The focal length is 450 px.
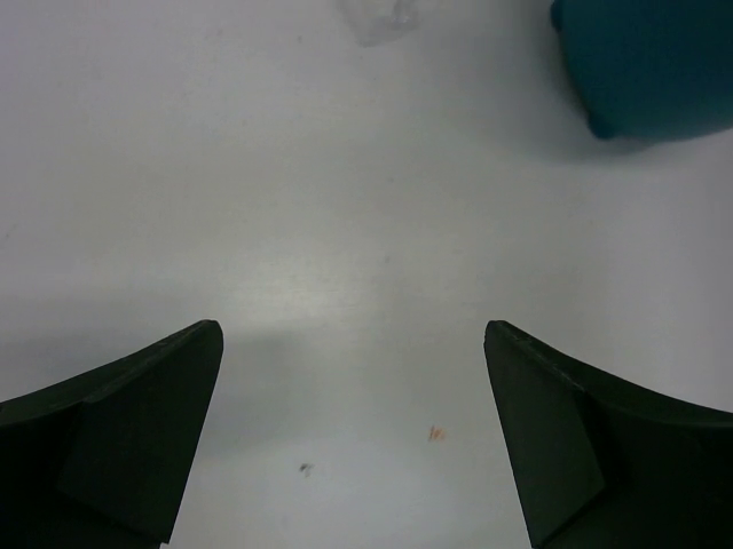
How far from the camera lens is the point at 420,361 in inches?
14.02

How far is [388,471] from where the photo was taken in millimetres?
341

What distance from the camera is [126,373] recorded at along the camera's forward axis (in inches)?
3.80

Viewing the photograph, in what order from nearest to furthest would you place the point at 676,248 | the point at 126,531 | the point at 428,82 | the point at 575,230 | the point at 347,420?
the point at 126,531 < the point at 347,420 < the point at 428,82 < the point at 575,230 < the point at 676,248

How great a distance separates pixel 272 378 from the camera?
1.040 ft

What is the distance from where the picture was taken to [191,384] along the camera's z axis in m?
0.126

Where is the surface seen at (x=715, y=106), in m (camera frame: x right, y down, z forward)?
(0.260, -0.131, 0.333)

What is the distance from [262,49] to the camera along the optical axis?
0.333 metres

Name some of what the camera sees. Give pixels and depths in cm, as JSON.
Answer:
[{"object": "bin", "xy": [647, 63], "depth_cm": 34.2}]

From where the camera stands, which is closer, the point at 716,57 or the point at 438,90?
the point at 716,57

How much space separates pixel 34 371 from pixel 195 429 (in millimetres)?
210

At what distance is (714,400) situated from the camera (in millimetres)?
465

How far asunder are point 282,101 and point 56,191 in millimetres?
164

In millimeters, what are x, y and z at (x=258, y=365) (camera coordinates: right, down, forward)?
(-78, 60, 315)

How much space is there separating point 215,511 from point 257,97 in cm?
29.3

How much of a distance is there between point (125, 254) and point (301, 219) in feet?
0.397

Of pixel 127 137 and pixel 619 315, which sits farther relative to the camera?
pixel 619 315

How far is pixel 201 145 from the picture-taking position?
0.313 metres
